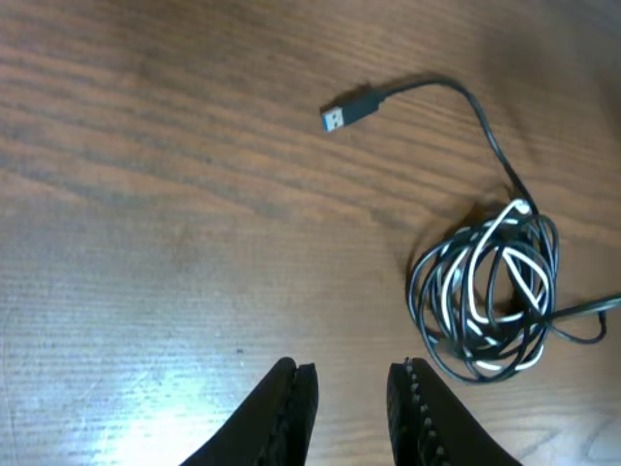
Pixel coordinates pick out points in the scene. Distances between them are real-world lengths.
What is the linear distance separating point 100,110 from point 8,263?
0.289 ft

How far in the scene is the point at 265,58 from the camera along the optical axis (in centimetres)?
25.4

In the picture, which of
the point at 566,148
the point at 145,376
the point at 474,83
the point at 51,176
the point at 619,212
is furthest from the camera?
the point at 619,212

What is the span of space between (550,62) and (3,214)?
15.48 inches

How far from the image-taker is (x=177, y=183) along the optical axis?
245 millimetres

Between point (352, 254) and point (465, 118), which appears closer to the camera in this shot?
point (352, 254)

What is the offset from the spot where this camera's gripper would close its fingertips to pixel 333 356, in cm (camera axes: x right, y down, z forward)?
(0.7, 5.1, 19.5)

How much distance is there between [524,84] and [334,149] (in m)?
0.180

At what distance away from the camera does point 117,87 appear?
0.230m

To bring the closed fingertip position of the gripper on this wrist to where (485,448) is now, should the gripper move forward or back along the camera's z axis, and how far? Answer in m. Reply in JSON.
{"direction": "back", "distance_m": 0.039}

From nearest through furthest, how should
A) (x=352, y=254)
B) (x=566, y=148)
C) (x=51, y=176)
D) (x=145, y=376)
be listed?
1. (x=51, y=176)
2. (x=145, y=376)
3. (x=352, y=254)
4. (x=566, y=148)

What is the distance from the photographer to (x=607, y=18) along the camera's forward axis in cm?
35.3

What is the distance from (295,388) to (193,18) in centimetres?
22.3

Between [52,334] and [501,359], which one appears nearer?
[52,334]

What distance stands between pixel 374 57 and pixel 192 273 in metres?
0.181

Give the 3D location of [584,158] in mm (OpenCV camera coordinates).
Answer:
(251, -68, 359)

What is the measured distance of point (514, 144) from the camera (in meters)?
0.329

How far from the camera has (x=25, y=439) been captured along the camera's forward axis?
0.232 meters

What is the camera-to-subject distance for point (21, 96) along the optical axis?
217 mm

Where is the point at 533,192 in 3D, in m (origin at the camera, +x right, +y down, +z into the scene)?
(0.191, -0.035, 0.341)

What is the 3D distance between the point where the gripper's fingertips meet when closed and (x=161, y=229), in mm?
178

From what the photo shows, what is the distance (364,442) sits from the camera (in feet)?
1.002

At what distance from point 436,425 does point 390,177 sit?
241mm

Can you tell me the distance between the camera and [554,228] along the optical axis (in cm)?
34.0

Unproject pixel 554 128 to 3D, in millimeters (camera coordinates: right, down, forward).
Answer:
(211, -90, 343)

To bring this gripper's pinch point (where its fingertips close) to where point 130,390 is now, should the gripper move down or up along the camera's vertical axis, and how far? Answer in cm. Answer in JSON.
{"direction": "down", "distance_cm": 5.5}

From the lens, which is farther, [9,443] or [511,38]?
[511,38]
